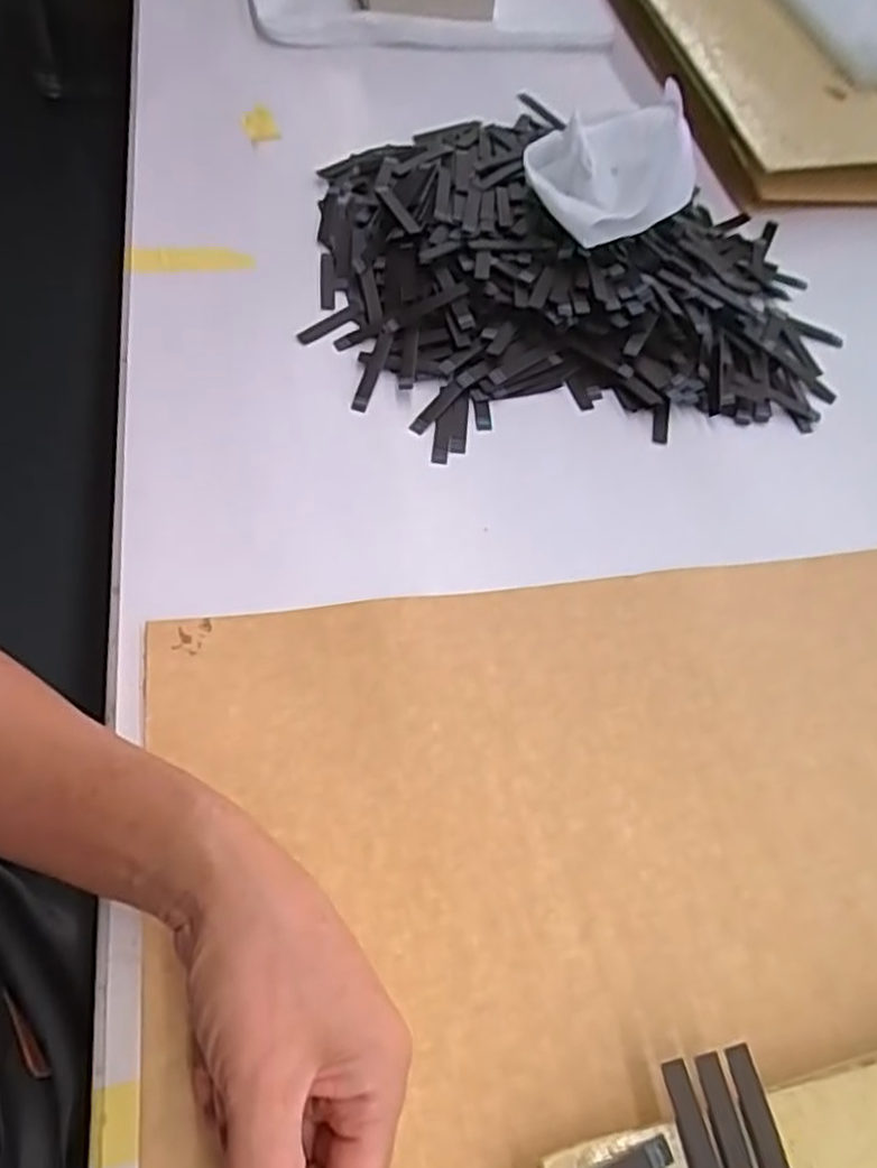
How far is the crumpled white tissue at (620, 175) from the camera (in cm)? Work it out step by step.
Endpoints: (529, 186), (688, 125)
True size ≈ 11.7 cm
Size in the image = sqrt((688 - 529)^2 + (186 - 125)^2) = 170 px
Focal length ≈ 780 px
Depth = focal length * true size / size in the image = 780 * 11.7 / 170 = 53.7 cm
